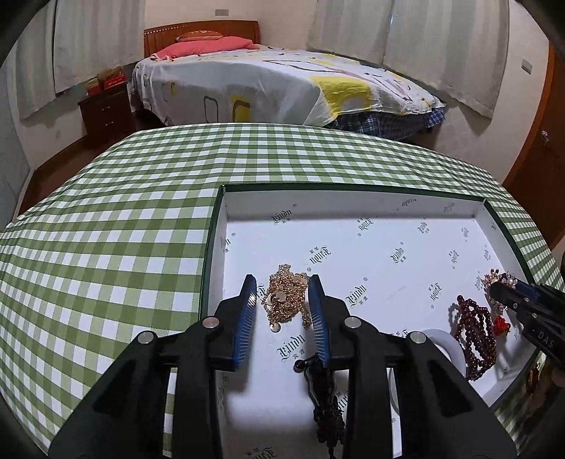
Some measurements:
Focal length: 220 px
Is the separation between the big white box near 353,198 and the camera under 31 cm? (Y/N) Y
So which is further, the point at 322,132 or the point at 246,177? the point at 322,132
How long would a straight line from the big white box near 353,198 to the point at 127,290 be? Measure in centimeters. 20.1 cm
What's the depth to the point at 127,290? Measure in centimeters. 12.9 cm
